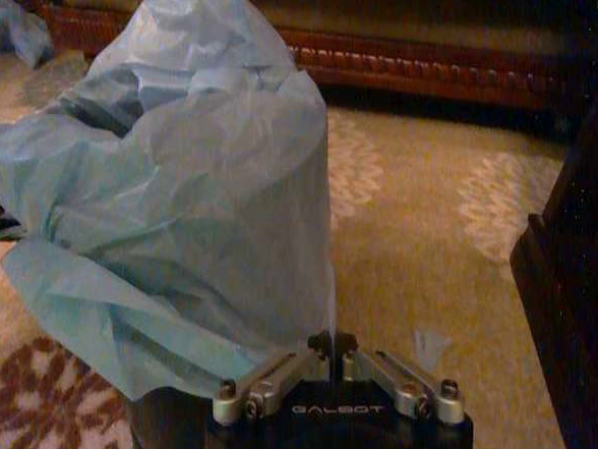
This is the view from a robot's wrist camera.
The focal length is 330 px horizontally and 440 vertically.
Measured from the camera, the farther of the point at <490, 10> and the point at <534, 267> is the point at <490, 10>.
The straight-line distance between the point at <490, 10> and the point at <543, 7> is 10 cm.
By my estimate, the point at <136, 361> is 18 cm from the camera.
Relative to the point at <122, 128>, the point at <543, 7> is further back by 37 cm.
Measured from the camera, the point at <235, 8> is 28 cm away.
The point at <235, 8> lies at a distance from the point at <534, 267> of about 47 cm.
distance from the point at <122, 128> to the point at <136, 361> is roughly 17 cm
